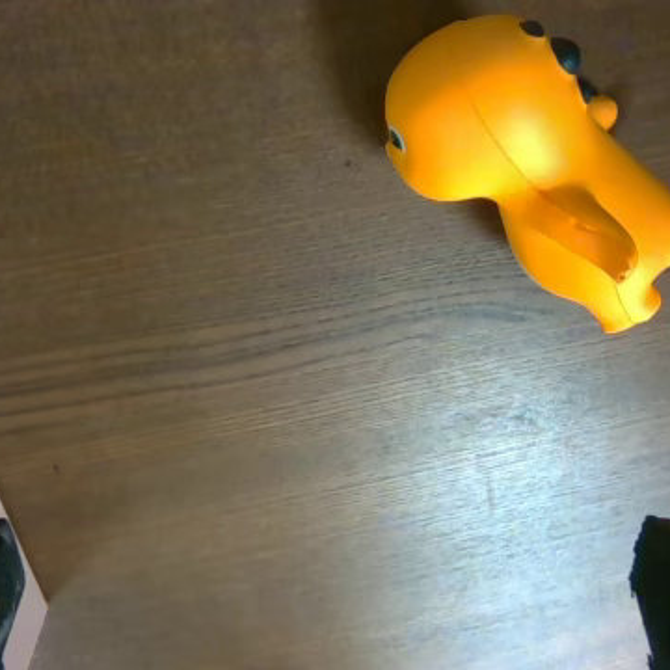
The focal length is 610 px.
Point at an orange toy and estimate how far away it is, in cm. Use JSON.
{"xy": [501, 121], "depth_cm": 19.9}
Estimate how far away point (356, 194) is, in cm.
26.5
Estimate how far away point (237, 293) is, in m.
0.27
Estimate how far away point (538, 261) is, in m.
0.23
